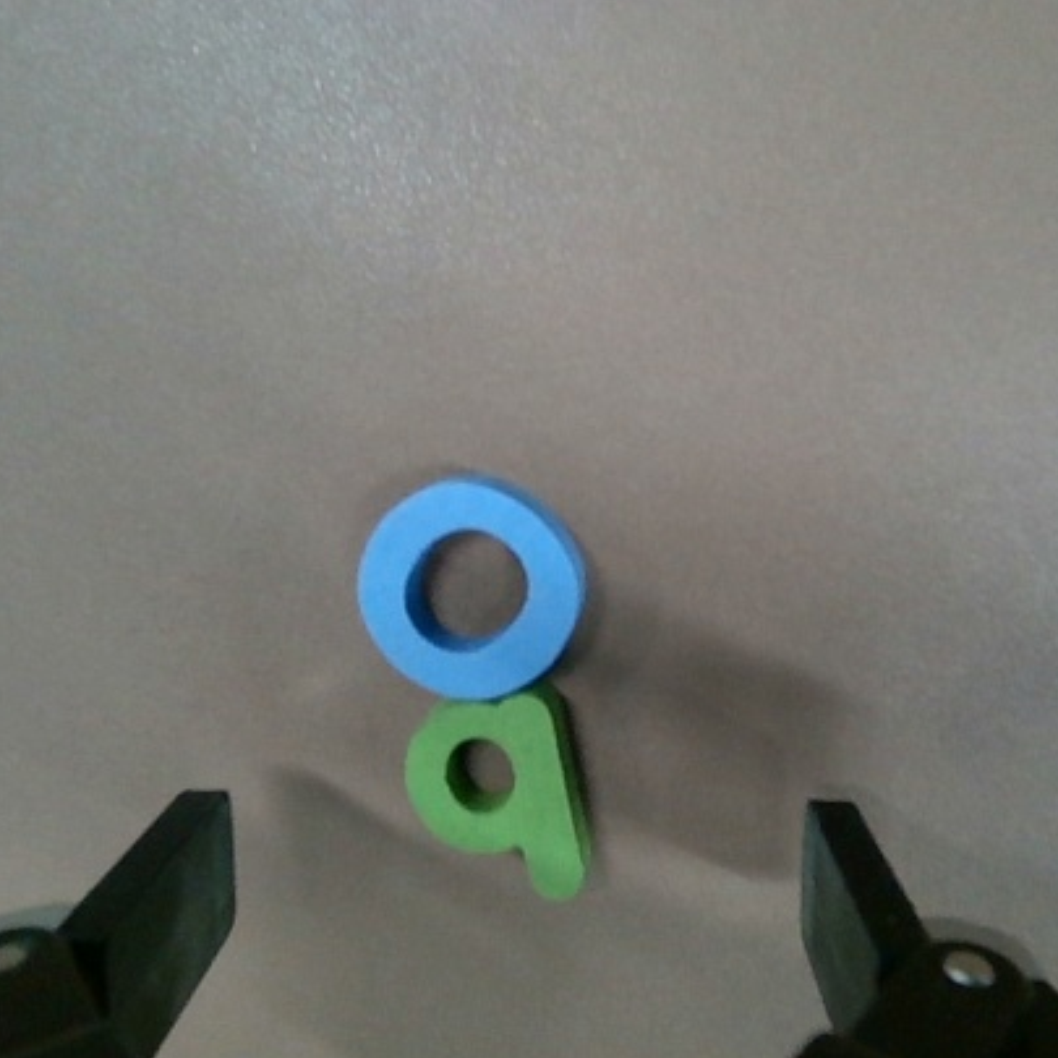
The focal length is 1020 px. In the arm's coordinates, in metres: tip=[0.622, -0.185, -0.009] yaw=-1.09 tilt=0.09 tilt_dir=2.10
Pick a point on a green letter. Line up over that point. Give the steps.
Green letter: pixel (500, 787)
Spot straight below the gripper: (519, 851)
Gap right in the image ≈ -0.002 m
Gap up in the image ≈ 0.013 m
Image right, in the arm's axes = (cos(yaw), sin(yaw)) = (cos(-1.09), sin(-1.09)) = (0.462, -0.887)
Image up, in the arm's axes = (-sin(yaw), cos(yaw)) = (0.887, 0.462)
Move = gap right × image right + gap up × image up = -0.002 × (0.462, -0.887) + 0.013 × (0.887, 0.462) = (0.011, 0.008) m
New position = tip + move = (0.622, -0.185) + (0.011, 0.008) = (0.633, -0.177) m
Length of the move = √(0.011² + 0.008²) = 0.014 m
Lined up already (within 0.02 m)? 0.014 < 0.02, so yes
